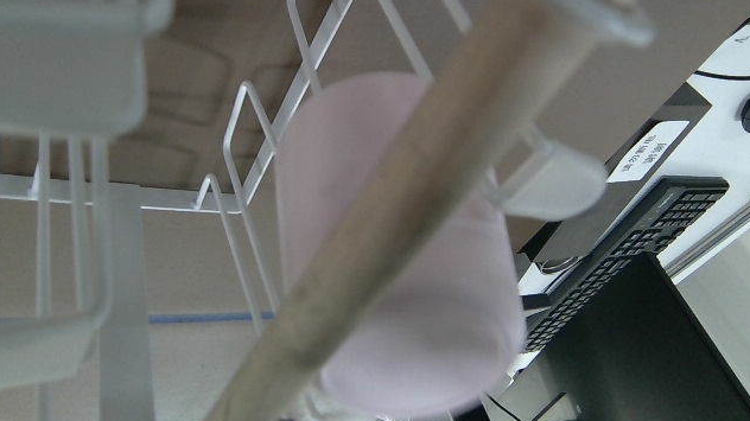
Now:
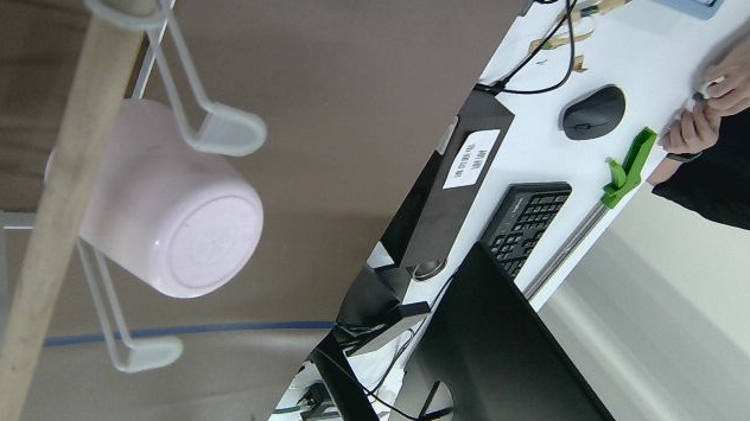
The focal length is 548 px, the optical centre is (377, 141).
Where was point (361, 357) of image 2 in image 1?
hidden
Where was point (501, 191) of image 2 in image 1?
[651, 184]
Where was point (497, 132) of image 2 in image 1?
[685, 123]
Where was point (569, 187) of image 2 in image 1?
[725, 185]
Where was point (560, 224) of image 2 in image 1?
[702, 223]
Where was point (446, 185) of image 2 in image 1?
[610, 179]
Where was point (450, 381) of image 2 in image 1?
[581, 397]
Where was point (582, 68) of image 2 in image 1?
out of view
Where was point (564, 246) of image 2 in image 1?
[697, 244]
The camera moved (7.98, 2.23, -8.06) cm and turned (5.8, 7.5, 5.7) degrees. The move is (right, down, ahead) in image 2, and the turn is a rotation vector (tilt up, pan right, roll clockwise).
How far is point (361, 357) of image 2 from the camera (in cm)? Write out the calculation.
In image 1: hidden, so can't triangulate
Depth ~ 88.3 cm
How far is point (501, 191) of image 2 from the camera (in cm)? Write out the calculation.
In image 1: (651, 184)
Lens distortion: small
Without the rotation = (651, 184) rotated by (-5.8, -7.5, -5.7) degrees = (574, 214)
Parallax in x = 574 - 501 = 73 px
Pixels from centre = 574 - 377 = 197 px
Depth = (focal length * move right - pixels from centre * move ahead) / parallax = (548 * 7.98 - 197 * (-8.06)) / 73 = (4373.04 - (-1587.82)) / 73 = 5960.86 / 73 = 81.7 cm
